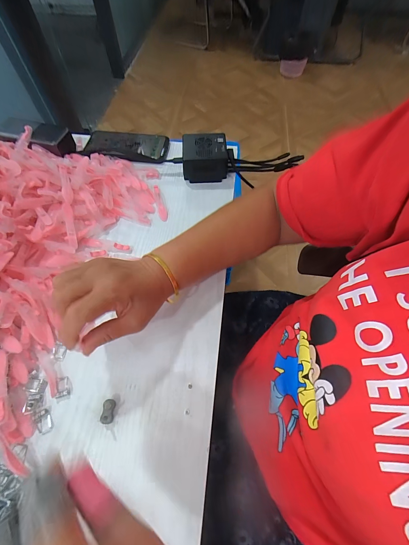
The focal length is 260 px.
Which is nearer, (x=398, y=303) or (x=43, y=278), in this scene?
(x=398, y=303)

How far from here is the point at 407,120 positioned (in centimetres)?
21.3

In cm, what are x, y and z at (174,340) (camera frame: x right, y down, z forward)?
(-3.8, 8.7, 32.5)

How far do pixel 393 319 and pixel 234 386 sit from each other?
0.284 metres

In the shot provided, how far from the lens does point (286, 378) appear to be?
34.8 cm

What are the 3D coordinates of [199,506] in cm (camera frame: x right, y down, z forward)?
(-0.5, 22.5, 24.5)

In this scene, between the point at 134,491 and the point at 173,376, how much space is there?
112 millimetres

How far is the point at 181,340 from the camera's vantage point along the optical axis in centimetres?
32.6

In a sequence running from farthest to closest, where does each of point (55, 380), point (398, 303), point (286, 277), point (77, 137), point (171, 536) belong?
point (286, 277) > point (77, 137) > point (55, 380) > point (171, 536) > point (398, 303)

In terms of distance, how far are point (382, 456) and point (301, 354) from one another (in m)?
0.144

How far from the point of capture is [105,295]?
228mm

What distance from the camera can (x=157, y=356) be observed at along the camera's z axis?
0.316 m

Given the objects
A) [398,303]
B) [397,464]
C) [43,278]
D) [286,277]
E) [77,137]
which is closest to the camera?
[397,464]

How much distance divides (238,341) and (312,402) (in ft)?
0.672

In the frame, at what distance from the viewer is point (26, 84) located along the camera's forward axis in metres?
1.281

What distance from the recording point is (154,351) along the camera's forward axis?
319mm

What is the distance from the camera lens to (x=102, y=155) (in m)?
0.480

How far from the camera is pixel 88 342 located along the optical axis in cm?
24.0

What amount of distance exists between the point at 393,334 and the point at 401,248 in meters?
0.071

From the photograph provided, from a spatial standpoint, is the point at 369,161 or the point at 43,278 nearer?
the point at 369,161

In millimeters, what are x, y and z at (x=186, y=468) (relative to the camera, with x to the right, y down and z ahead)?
(-19, 201, 262)

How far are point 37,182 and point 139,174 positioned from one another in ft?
0.536

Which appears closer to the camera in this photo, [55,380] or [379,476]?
[379,476]
